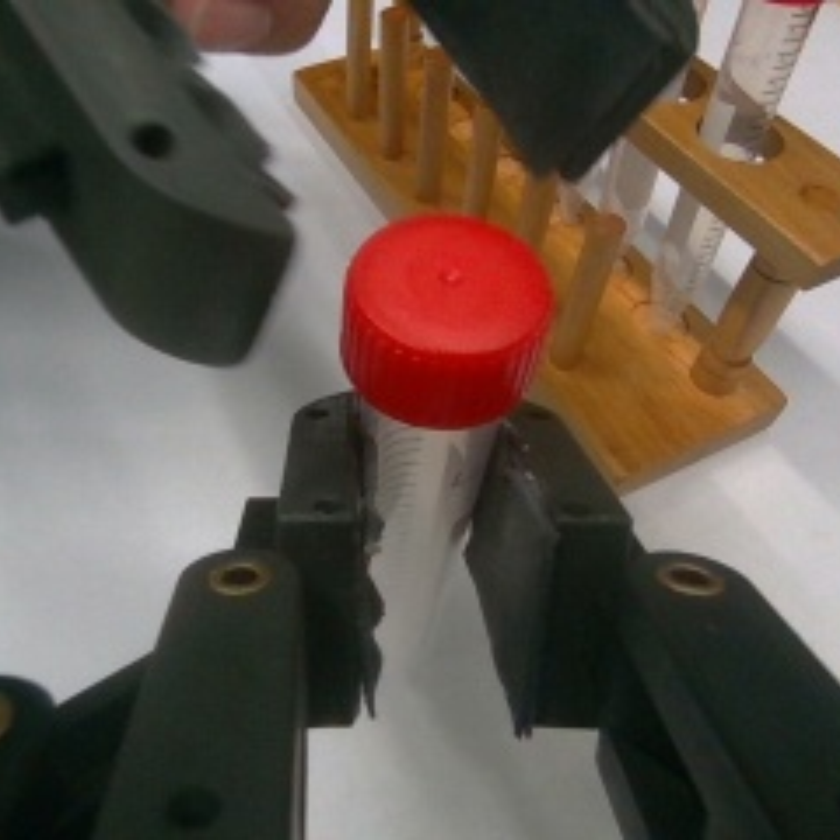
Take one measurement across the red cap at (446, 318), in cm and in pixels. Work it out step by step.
Actual size ≈ 1.8 cm
Endpoints: (438, 424), (455, 219)
Size in the image = √((455 − 438)² + (424 − 219)²) = 206 px
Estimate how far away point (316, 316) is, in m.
0.28
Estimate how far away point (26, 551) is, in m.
0.22
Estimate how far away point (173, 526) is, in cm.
22.9
